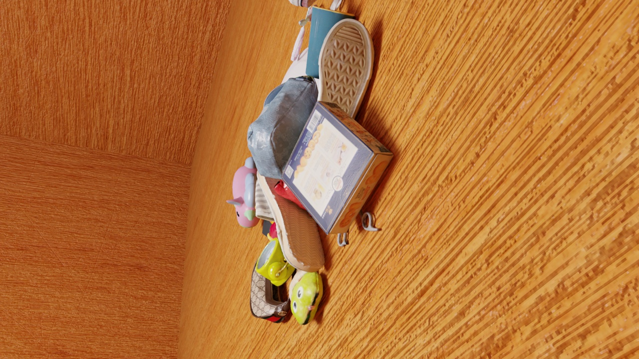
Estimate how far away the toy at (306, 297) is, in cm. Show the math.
Opposite edges: (307, 272), (303, 325)
Actual span across the line of sight ≈ 9.2 cm
Apparent span = √((307 − 303)² + (325 − 272)²) = 53 px
Focal length ≈ 460 px
Depth = focal length × actual span / apparent span = 460 × 9.2 / 53 = 79.8 cm
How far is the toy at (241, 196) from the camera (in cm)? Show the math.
Opposite edges: (247, 158), (251, 227)
Actual span across the line of sight ≈ 18.3 cm
Apparent span = √((251 − 247)² + (227 − 158)²) = 69 px
Depth = focal length × actual span / apparent span = 460 × 18.3 / 69 = 122.0 cm
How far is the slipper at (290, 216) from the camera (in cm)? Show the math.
Opposite edges: (278, 179), (309, 272)
Actual span across the line of sight ≈ 18.0 cm
Apparent span = √((309 − 278)² + (272 − 179)²) = 98 px
Depth = focal length × actual span / apparent span = 460 × 18.0 / 98 = 84.5 cm
